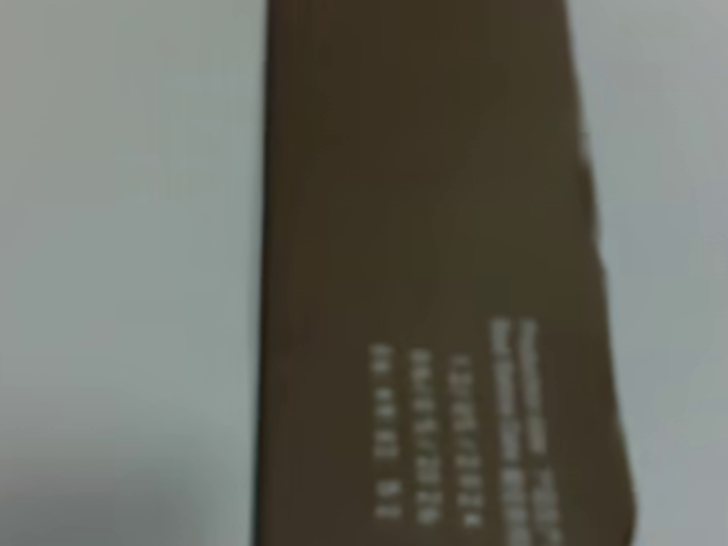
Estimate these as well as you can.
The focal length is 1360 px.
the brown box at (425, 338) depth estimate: 111 millimeters
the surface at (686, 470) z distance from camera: 276 millimeters
